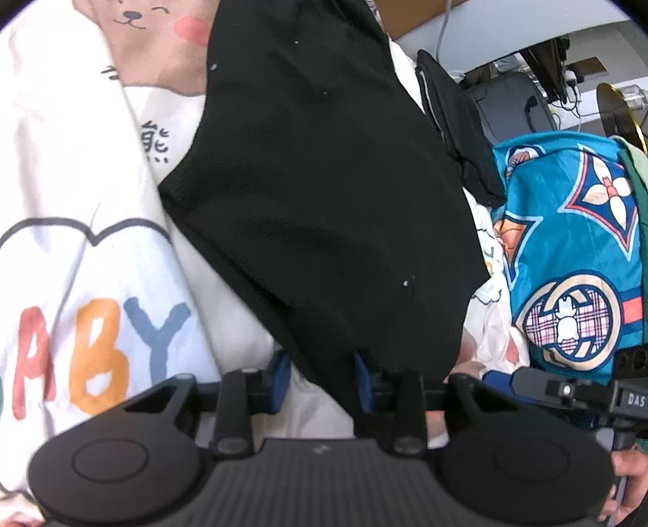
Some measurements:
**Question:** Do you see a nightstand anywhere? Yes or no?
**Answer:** No

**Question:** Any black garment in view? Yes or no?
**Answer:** Yes

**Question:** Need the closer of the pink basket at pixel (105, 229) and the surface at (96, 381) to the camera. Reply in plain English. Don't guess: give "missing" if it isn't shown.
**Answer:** missing

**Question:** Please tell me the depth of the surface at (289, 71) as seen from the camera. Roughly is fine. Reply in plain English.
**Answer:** Close to 188mm.

